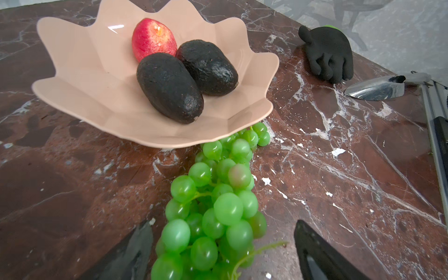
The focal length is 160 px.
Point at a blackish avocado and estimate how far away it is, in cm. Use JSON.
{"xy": [213, 73], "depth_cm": 19.6}
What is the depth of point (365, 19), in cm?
46.7
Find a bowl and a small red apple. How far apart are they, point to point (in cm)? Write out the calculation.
Bowl: pixel (94, 89), depth ≈ 16.3 cm
Small red apple: pixel (153, 38), depth ≈ 19.3 cm
Offset in the image plane ≈ 8.3 cm
Depth offset = 19.3 − 16.3 = 3.0 cm
Straight-line distance = √(offset in the image plane² + depth offset²) = √(8.3² + 3.0²) = 8.8 cm
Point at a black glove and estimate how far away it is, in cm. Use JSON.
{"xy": [327, 47], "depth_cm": 37.1}
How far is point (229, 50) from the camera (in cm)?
25.3
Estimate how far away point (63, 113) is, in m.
0.182
